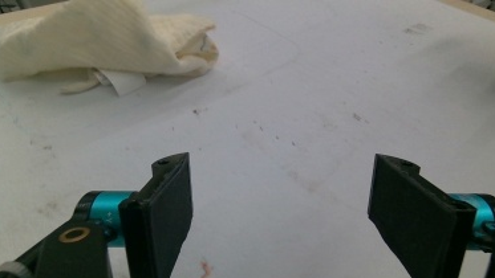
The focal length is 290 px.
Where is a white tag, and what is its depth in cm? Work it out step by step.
Pixel: (128, 81)
Endpoints: (119, 94), (121, 72)
Size in pixels = sqrt((121 - 119)**2 + (94 - 72)**2) = 22 px
Physical size ~ 2.0 cm
Depth = focal length * physical size / size in pixels = 290 * 2.0 / 22 = 26.4 cm
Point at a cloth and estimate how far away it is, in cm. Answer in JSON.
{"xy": [100, 35], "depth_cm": 22.6}
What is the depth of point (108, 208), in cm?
7.7
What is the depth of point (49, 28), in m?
0.22
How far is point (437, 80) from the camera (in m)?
0.32
